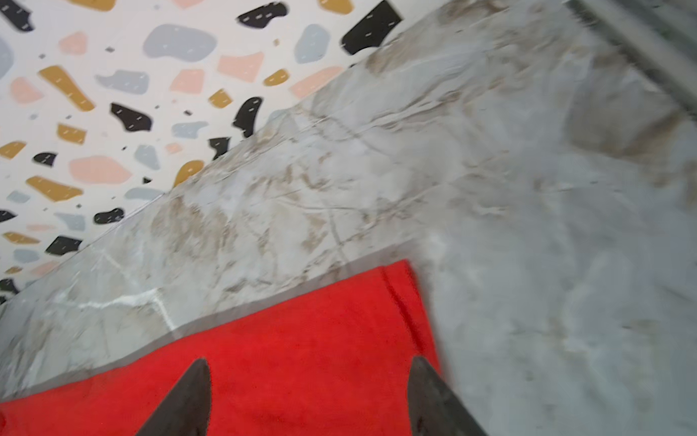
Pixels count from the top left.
Input: Estimate the camera's range to the spot at pixel <530, 299>. A rough figure will do.
Output: The spot at pixel <530, 299> appears at a camera distance of 19 cm.
Input: The spot at pixel <361, 198> is how far from the camera? A rough figure will do.
Output: The distance between the camera and the spot at pixel <361, 198> comes out to 26 cm.
Input: The spot at pixel <52, 231> or the spot at pixel <659, 280>, which one's closer?
Output: From the camera's viewpoint, the closer of the spot at pixel <659, 280> and the spot at pixel <52, 231> is the spot at pixel <659, 280>.
